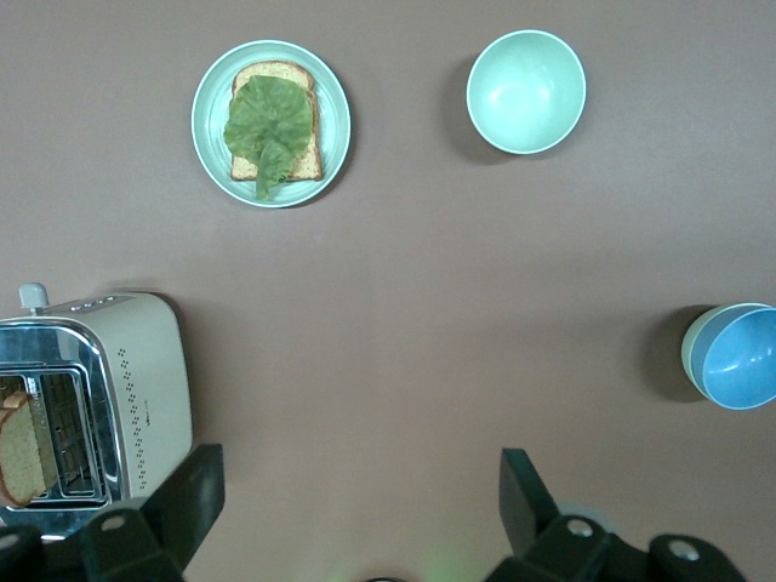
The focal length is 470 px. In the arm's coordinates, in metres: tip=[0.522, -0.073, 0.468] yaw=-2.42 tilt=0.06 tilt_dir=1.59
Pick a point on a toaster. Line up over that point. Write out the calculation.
Toaster: at (98, 363)
Where the gripper would land: (398, 295)
Error right in the image ≈ -0.302 m
Error up in the image ≈ -0.042 m
Image right, in the arm's axes = (cos(yaw), sin(yaw)) = (cos(-2.42), sin(-2.42)) = (-0.751, -0.661)
Image up, in the arm's axes = (-sin(yaw), cos(yaw)) = (0.661, -0.751)
Move = error right * image right + error up * image up = -0.302 * (-0.751, -0.661) + (-0.042) * (0.661, -0.751) = (0.199, 0.231) m
New position = tip + move = (0.522, -0.073) + (0.199, 0.231) = (0.721, 0.158) m
Length of the move = sqrt(0.199^2 + 0.231^2) = 0.305 m
Lined up to begin with (within 0.02 m)? 0.305 >= 0.02, so no
